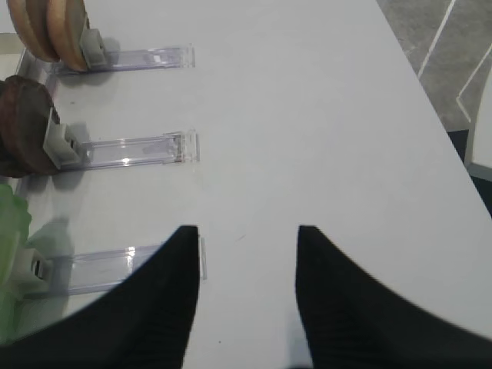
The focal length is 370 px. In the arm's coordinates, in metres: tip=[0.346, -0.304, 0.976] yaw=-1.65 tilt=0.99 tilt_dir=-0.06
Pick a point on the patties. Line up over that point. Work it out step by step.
Patties: at (23, 127)
Where the gripper would land: (251, 356)
Gap right in the picture ≈ -0.191 m
Gap up in the picture ≈ 0.163 m
Picture right, in the arm's axes = (cos(yaw), sin(yaw)) = (cos(-1.65), sin(-1.65)) = (-0.079, -0.997)
Picture up, in the arm's axes = (-sin(yaw), cos(yaw)) = (0.997, -0.079)
Move = gap right × picture right + gap up × picture up = -0.191 × (-0.079, -0.997) + 0.163 × (0.997, -0.079) = (0.178, 0.178) m
New position = tip + move = (0.346, -0.304) + (0.178, 0.178) = (0.524, -0.126) m
Distance to move = √(0.178² + 0.178²) = 0.252 m
Lined up before moving (within 0.02 m)? 0.252 ≥ 0.02, so no
